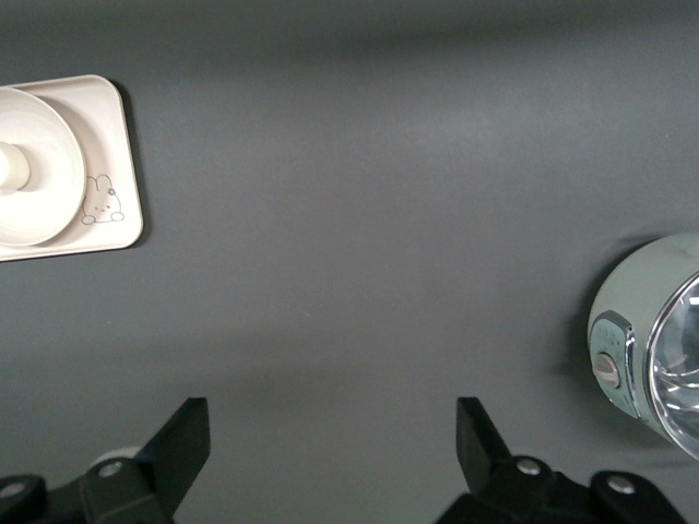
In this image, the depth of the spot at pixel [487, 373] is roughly 22.6 in.
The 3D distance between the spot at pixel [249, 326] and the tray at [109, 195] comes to 10.1 in.
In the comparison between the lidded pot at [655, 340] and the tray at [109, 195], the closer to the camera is the lidded pot.
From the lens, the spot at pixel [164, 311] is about 23.0 in away.
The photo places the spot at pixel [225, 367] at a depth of 23.3 in.
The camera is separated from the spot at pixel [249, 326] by 22.8 in.
